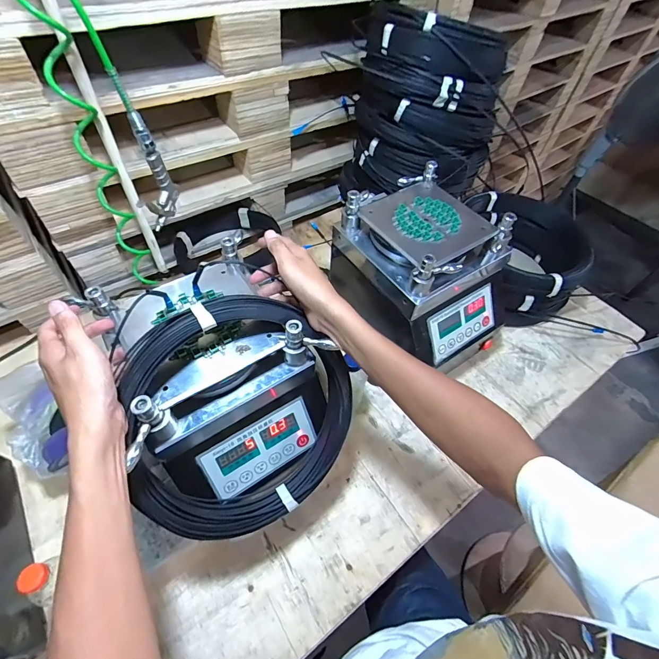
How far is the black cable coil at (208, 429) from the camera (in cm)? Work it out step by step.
Opposite edges: (234, 295), (234, 538)
Physical span ~ 29.7 cm
Span in the image = 538 - 295 = 243 px
Focal length ~ 360 px
Distance from the camera = focal length * physical span / span in the image = 360 * 29.7 / 243 = 44.0 cm
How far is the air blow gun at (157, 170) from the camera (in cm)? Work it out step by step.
Opposite edges: (133, 110), (158, 231)
Physical span ~ 20.5 cm
Span in the image = sqrt((158 - 133)**2 + (231 - 110)**2) = 124 px
Distance from the camera = focal length * physical span / span in the image = 360 * 20.5 / 124 = 59.5 cm
